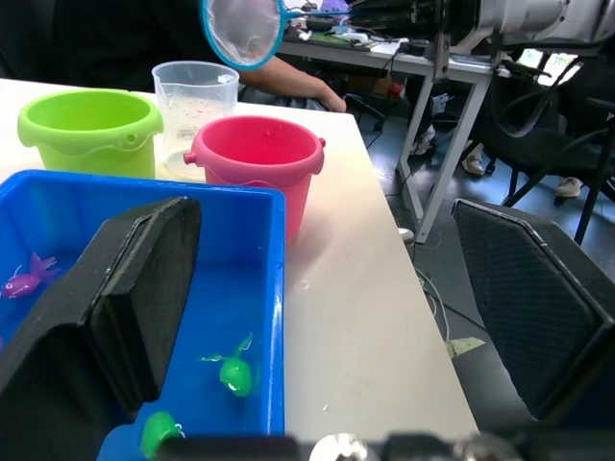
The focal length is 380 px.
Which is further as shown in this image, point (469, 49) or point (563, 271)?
point (469, 49)

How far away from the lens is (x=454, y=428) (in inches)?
9.15

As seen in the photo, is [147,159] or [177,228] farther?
[147,159]

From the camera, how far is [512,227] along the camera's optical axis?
7.3 centimetres

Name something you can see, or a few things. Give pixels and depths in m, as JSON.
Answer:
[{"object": "cup", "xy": [194, 100], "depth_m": 0.402}]

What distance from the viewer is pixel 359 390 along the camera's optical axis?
9.79 inches

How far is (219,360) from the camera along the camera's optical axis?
23.6 cm

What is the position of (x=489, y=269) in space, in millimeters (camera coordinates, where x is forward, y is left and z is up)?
(82, -41, -8)

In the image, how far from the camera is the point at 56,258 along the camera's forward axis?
0.29m

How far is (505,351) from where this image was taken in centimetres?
7.7

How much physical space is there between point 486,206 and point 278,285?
0.466 ft

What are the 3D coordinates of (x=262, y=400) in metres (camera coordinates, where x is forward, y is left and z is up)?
(0.164, 0.018, -0.073)

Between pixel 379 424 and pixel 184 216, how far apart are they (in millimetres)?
204

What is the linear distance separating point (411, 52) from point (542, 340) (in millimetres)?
1240

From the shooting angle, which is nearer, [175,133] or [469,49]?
[469,49]

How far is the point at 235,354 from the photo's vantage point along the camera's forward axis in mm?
240

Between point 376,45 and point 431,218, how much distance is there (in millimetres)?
714

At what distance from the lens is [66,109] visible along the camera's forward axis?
0.35m
